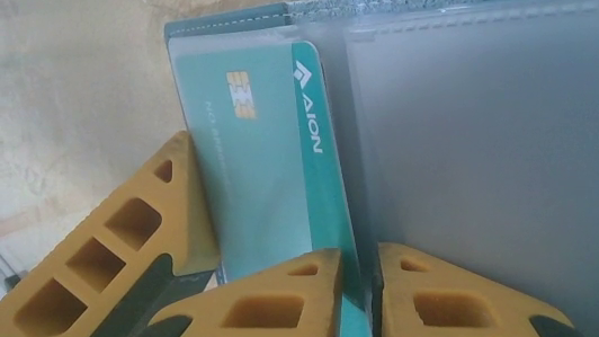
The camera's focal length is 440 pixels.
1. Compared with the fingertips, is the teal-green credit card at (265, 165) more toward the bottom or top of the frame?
The teal-green credit card at (265, 165) is closer to the top edge than the fingertips.
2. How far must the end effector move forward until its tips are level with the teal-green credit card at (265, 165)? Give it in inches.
0.8 inches forward.
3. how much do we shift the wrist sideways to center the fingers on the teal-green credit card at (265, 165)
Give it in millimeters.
Looks like 23 millimeters left.
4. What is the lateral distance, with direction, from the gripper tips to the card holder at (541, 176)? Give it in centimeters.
2.9 centimeters right, roughly.
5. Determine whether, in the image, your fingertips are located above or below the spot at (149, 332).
The fingertips appear above the spot at (149, 332) in the image.
